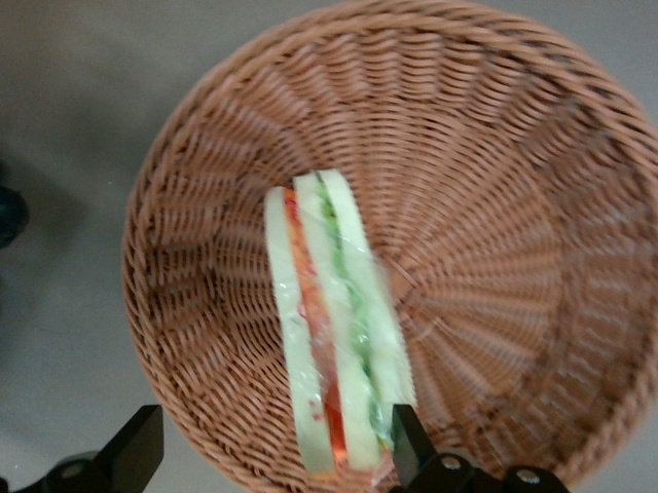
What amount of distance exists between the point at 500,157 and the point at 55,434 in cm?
38.1

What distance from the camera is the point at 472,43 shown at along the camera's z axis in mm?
188

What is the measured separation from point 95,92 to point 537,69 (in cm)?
26.0

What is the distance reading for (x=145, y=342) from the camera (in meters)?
0.228

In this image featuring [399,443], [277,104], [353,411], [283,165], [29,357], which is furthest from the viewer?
[29,357]

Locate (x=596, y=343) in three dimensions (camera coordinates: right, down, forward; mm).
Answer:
(149, 52, 223)

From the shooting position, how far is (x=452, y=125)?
23.0 cm

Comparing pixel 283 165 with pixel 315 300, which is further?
pixel 283 165

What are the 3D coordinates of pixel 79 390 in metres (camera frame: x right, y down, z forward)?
(-0.192, 0.106, 0.301)

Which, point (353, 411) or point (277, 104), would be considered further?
point (277, 104)

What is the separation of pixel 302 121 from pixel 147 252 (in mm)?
116

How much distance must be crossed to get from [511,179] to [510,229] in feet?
0.097

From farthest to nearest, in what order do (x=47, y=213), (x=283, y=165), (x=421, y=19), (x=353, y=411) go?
1. (x=47, y=213)
2. (x=283, y=165)
3. (x=421, y=19)
4. (x=353, y=411)

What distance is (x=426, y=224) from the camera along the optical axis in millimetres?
243

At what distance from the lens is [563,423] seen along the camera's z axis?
8.92 inches

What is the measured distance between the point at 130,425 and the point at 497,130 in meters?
0.225

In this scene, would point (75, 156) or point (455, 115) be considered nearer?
point (455, 115)

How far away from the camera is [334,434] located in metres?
0.164

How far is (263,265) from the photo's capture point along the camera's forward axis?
252mm

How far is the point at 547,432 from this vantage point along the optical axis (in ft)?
0.758

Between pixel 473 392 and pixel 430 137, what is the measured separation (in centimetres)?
16.6

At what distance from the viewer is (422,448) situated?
11.0 centimetres

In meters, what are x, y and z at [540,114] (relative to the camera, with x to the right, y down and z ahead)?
(0.107, -0.071, 0.204)
